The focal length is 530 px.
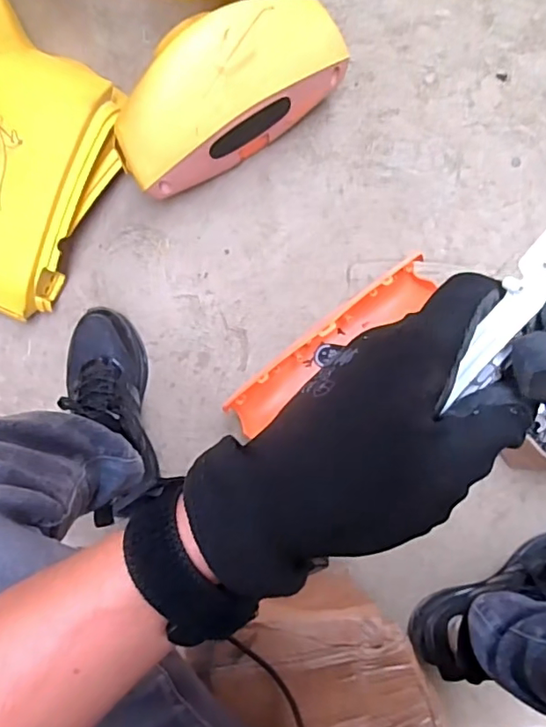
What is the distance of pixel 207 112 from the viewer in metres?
0.62

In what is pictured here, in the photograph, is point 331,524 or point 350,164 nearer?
point 331,524

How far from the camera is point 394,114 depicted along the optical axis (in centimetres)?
74.7

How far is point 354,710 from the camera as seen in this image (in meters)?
0.49

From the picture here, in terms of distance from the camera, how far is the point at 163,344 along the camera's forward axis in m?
0.73

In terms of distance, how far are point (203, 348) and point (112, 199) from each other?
0.24 meters

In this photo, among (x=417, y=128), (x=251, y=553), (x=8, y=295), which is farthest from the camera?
(x=417, y=128)

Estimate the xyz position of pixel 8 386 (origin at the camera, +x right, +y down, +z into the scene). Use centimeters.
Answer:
(-36.1, 3.1, 72.4)

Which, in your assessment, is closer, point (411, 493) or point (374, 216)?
point (411, 493)

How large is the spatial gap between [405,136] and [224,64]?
0.28 meters

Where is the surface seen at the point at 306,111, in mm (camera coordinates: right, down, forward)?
(44, -334, 704)

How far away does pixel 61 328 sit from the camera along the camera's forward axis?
72.5 centimetres

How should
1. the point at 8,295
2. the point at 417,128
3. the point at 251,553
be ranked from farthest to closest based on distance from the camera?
the point at 417,128, the point at 8,295, the point at 251,553

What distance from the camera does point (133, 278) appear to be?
73.5 centimetres

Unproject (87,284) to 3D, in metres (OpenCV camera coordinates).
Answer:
(-0.256, -0.109, 0.732)

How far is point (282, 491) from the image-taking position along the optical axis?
0.18 meters

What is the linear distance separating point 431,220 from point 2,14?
25.42 inches

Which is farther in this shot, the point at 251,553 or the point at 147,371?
the point at 147,371

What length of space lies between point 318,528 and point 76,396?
53.5 cm

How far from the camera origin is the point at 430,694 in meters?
0.51

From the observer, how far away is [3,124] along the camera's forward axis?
0.65 m

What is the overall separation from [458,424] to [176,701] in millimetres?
292

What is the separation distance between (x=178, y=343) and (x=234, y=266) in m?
0.13
